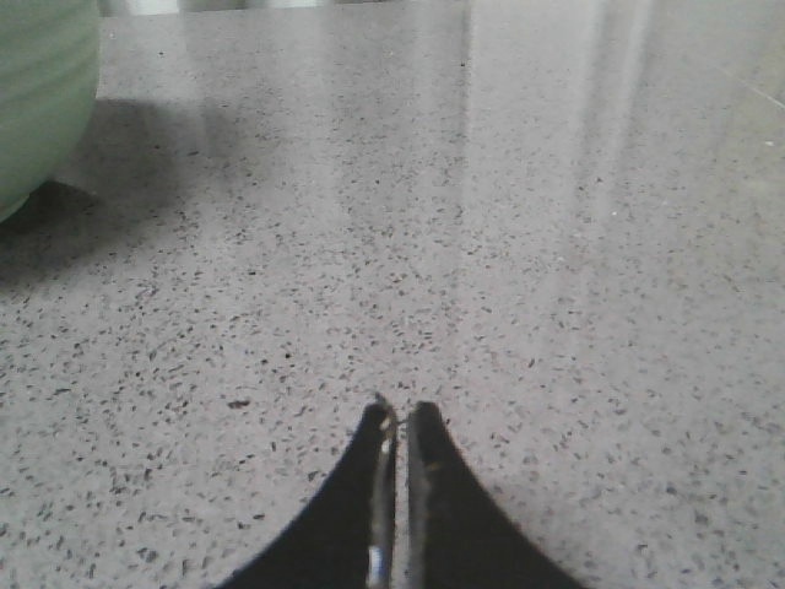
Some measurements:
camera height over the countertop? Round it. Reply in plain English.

It's 13 cm up.

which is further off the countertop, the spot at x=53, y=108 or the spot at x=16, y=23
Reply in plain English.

It's the spot at x=16, y=23.

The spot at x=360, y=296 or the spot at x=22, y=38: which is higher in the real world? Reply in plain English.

It's the spot at x=22, y=38.

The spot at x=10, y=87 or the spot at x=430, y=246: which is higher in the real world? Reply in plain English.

The spot at x=10, y=87 is higher.

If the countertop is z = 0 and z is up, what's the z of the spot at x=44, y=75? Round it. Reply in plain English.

It's 7 cm up.

